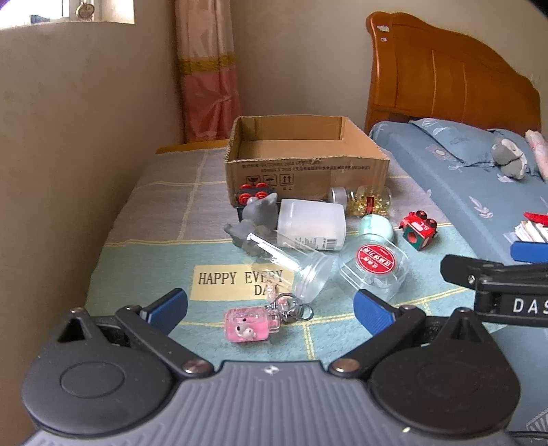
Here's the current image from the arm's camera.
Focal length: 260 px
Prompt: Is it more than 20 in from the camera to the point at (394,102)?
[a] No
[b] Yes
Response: b

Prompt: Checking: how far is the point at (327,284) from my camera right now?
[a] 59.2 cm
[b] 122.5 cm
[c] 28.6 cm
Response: c

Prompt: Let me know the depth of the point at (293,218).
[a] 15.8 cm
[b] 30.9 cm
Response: b

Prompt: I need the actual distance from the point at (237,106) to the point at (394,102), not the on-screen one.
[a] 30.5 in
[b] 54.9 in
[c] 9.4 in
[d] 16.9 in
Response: a

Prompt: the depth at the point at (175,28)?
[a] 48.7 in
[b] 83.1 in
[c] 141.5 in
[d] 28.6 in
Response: d

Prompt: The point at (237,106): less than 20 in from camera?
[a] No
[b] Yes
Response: a

